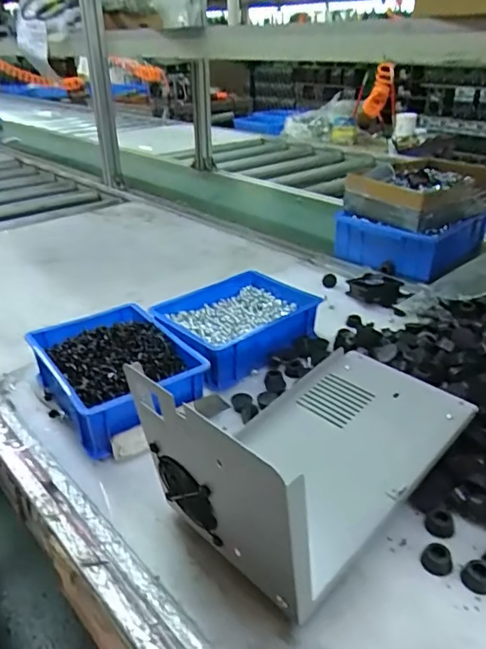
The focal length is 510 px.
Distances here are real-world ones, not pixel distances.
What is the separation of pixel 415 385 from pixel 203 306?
312mm

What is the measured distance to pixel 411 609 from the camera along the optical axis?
375 mm

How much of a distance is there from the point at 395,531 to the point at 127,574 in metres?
0.222

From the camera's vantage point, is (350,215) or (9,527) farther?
(9,527)

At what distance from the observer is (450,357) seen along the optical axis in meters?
0.540

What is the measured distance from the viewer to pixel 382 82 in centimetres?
189.2

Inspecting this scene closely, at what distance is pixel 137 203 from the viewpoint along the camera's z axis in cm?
137.7

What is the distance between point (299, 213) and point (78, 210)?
0.578m

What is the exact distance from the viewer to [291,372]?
642 mm

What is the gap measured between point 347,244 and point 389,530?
63.3 centimetres

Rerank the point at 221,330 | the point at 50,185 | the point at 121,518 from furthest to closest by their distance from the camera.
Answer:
the point at 50,185 > the point at 221,330 > the point at 121,518

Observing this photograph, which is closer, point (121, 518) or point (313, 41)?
point (121, 518)

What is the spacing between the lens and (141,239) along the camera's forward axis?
1104 mm

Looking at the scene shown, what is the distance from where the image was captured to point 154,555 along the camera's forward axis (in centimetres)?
42.1

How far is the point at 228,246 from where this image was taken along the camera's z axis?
3.388ft

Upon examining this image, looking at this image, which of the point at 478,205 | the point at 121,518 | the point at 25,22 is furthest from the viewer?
the point at 25,22

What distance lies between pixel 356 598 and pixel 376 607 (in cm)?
1.5

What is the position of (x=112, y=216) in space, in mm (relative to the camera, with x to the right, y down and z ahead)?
(-317, -261, 1236)

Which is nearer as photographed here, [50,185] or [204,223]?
[204,223]

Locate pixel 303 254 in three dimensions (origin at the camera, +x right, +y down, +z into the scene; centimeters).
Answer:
(11.8, -13.7, 100.4)

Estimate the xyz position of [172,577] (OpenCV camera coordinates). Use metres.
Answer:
(-0.055, 0.199, 0.401)

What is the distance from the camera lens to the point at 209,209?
125.2 centimetres

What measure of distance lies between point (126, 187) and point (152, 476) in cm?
108.7
